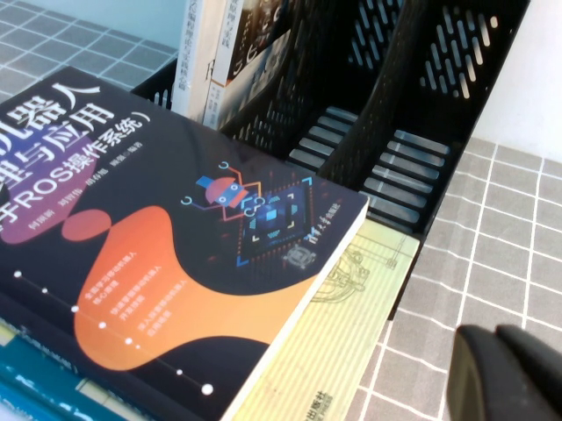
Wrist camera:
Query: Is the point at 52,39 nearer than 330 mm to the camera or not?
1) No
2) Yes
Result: 1
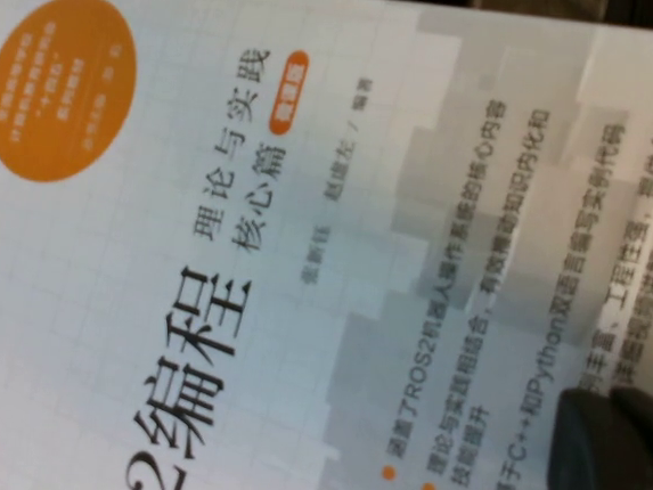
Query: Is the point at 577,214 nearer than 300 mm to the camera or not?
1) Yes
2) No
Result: 1
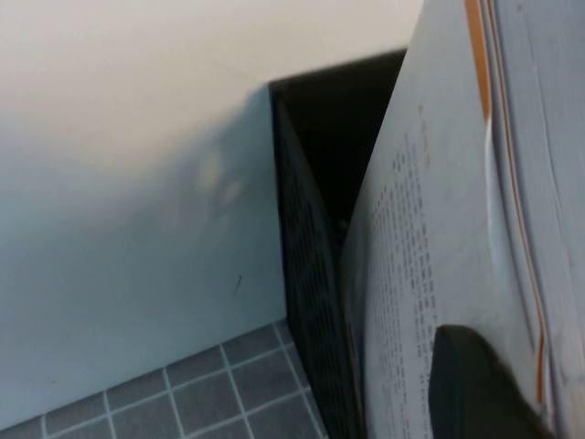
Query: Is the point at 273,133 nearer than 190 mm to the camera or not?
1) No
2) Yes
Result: 1
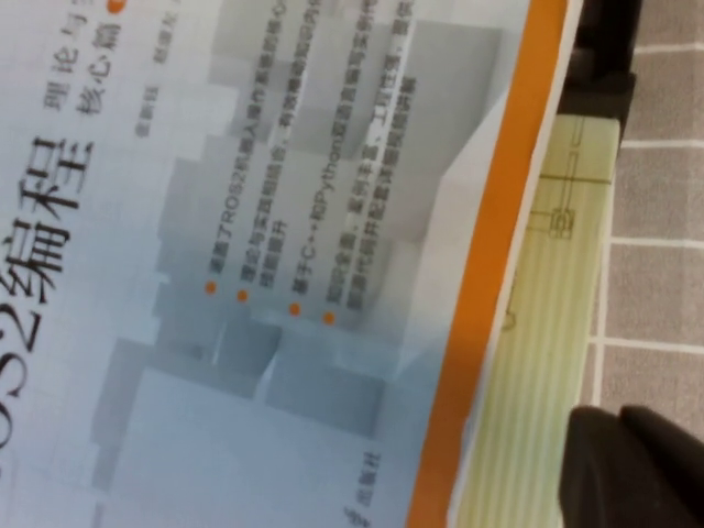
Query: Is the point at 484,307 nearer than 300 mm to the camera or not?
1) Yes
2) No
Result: 1
